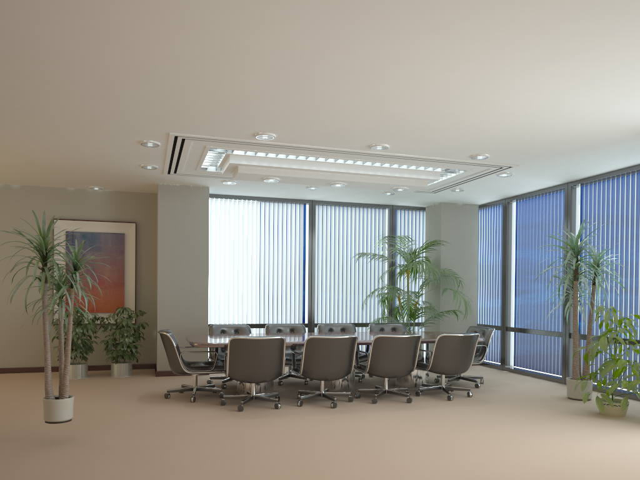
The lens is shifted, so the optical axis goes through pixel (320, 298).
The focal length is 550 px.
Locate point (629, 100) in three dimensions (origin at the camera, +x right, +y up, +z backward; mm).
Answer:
(2678, 1713, -4776)

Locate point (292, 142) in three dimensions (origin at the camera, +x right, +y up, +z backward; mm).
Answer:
(-313, 1759, -6197)

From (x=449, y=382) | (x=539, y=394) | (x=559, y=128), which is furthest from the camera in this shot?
(x=449, y=382)

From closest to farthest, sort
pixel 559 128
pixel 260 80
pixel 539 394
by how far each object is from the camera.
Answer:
pixel 260 80 < pixel 559 128 < pixel 539 394

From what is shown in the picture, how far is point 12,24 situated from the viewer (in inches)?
138

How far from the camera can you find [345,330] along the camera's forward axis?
29.1 feet

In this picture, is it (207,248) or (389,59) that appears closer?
(389,59)

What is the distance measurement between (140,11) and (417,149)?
3.83 metres

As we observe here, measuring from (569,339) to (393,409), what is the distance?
11.4 feet

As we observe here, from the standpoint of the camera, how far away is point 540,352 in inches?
357

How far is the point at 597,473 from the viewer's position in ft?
13.7

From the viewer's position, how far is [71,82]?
448cm

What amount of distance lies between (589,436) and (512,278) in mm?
4825

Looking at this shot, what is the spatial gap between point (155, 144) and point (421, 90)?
3178 mm

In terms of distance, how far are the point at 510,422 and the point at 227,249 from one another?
5.80 m

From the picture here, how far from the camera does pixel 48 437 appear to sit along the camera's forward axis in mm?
5048

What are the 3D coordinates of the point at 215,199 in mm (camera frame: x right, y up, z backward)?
(-1838, 1737, -9675)

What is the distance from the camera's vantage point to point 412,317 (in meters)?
9.56

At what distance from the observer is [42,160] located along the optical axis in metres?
7.21

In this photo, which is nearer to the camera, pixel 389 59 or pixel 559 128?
pixel 389 59

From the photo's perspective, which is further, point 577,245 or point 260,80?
point 577,245

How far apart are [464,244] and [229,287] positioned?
442 cm

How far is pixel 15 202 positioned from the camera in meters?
8.89
